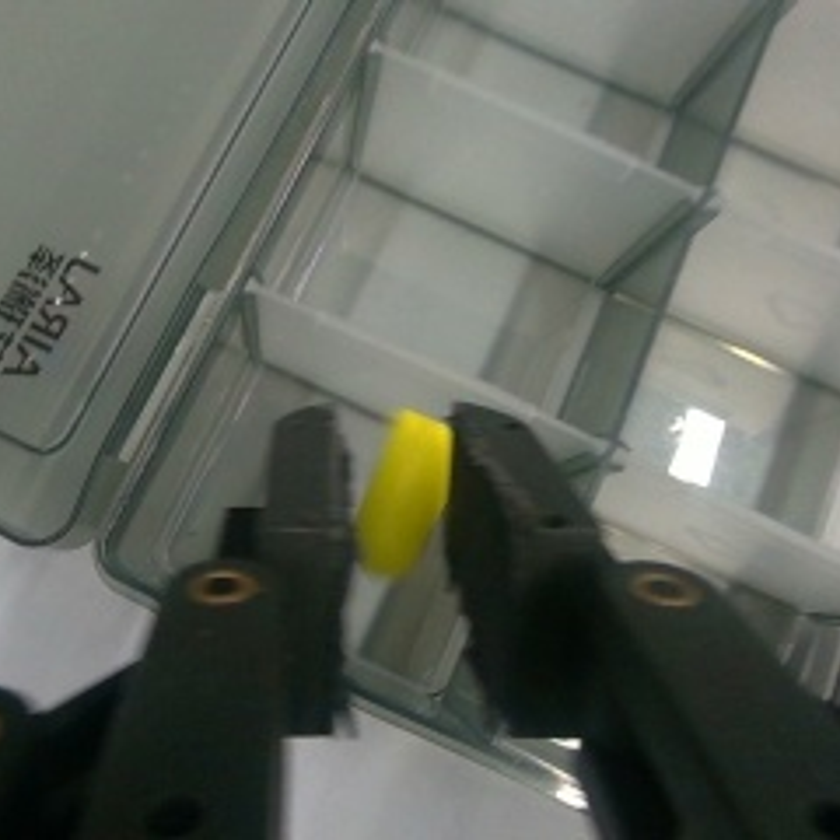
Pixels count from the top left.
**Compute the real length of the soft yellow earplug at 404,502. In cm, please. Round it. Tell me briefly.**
Along its longest axis, the soft yellow earplug at 404,502 measures 2 cm.

